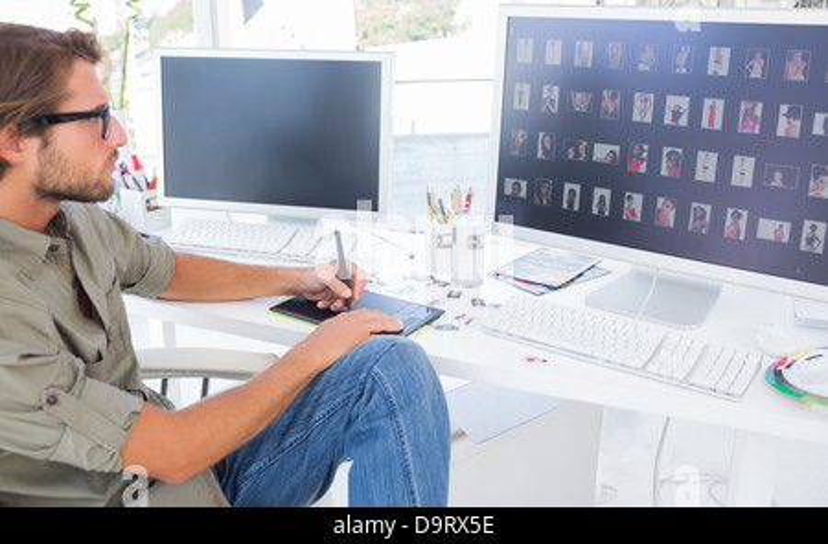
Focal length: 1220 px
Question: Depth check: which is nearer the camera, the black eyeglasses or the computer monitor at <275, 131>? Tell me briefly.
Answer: The black eyeglasses, I think.

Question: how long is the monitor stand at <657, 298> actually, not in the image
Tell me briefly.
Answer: Roughly 0.21 m at its longest.

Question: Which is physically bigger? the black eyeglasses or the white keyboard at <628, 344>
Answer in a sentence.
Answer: my pick is the white keyboard

